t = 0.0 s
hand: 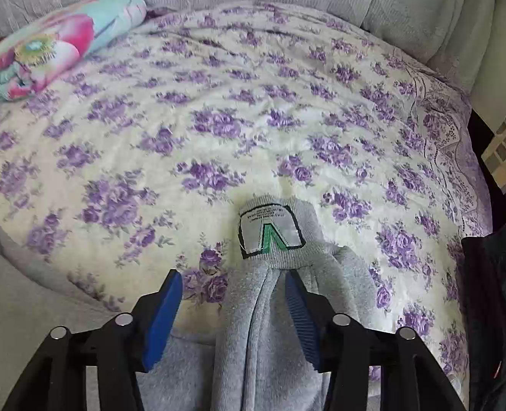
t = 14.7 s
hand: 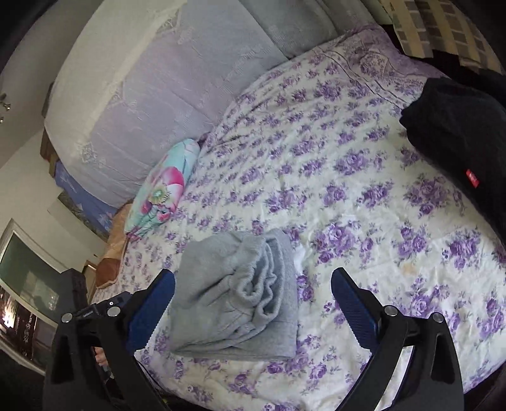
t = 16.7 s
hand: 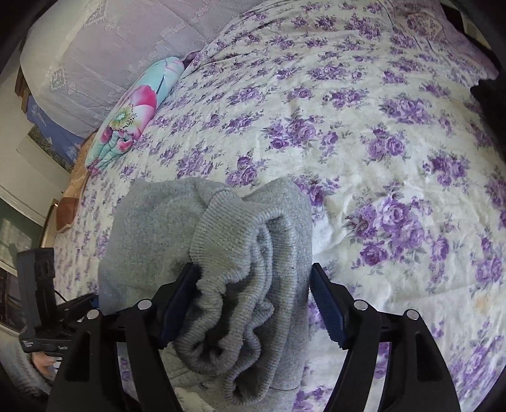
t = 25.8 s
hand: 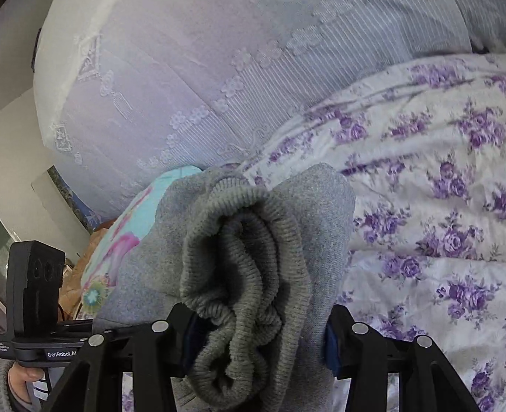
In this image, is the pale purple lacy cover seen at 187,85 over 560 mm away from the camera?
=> No.
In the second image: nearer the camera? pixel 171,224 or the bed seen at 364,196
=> The bed seen at 364,196.
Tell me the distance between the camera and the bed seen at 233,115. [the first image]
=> About 303 mm.
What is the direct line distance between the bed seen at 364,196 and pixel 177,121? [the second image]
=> About 881 mm.
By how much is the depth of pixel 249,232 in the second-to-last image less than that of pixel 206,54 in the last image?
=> 246 mm.
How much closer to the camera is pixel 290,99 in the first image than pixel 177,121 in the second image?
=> 438 mm.
